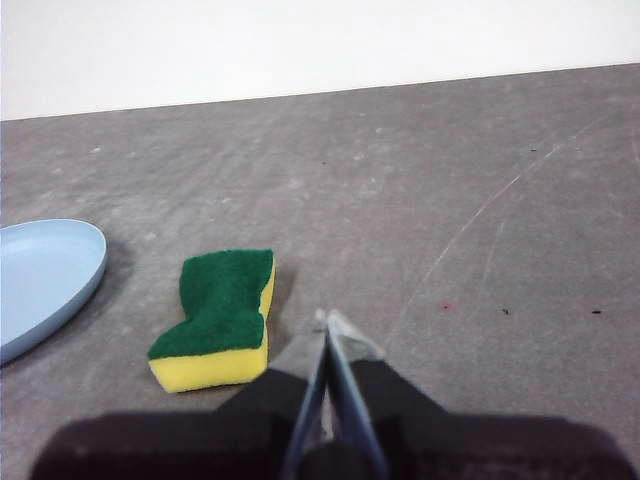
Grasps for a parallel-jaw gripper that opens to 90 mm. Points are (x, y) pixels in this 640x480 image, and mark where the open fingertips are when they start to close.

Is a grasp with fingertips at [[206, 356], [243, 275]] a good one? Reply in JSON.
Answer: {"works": false, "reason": "finger_hits_object"}

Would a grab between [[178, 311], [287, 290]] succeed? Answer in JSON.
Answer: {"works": true}

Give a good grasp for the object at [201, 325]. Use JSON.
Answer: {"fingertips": [[162, 330], [290, 312]]}

